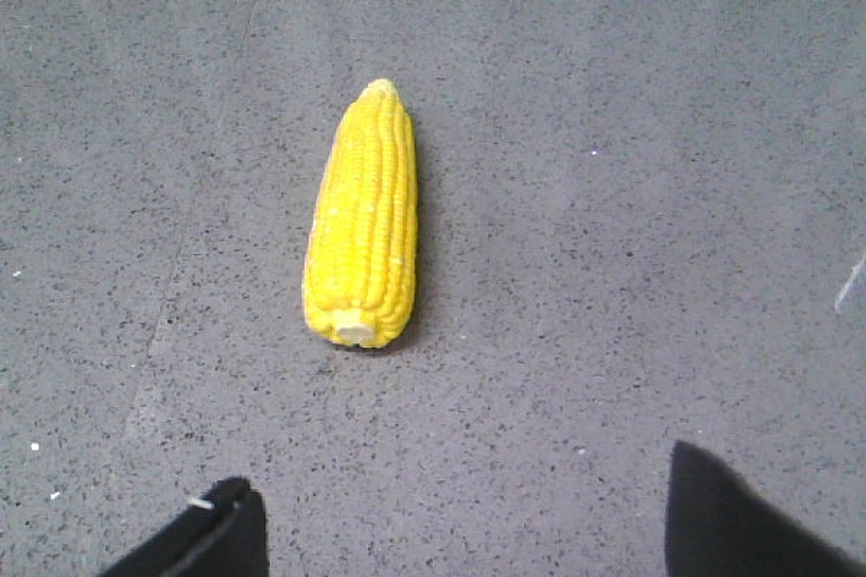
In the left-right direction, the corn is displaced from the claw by 48 mm left.
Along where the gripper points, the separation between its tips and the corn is 229 mm.
